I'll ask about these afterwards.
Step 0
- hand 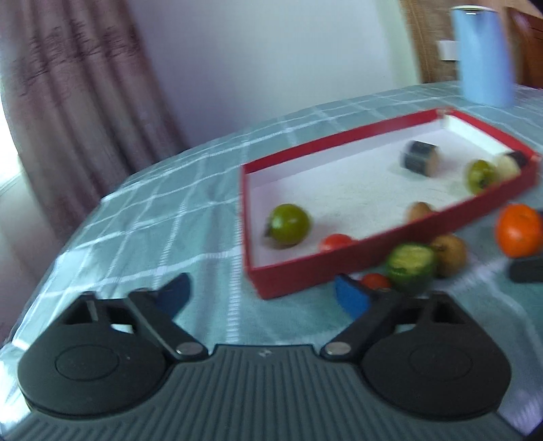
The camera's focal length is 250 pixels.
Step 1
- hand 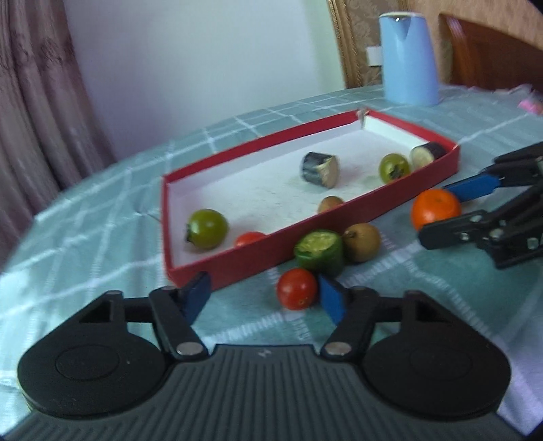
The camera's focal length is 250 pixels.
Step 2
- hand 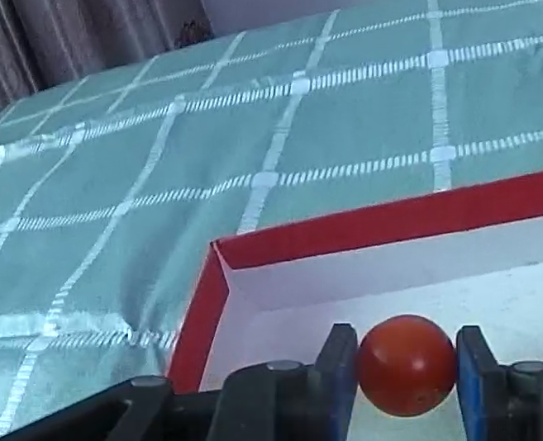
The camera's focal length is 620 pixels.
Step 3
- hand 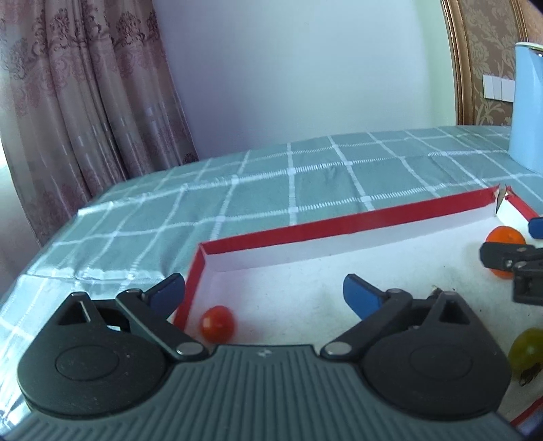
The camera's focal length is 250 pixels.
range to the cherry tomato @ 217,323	15cm
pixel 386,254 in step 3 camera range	20cm
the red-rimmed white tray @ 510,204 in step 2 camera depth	20cm
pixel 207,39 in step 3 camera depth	91cm
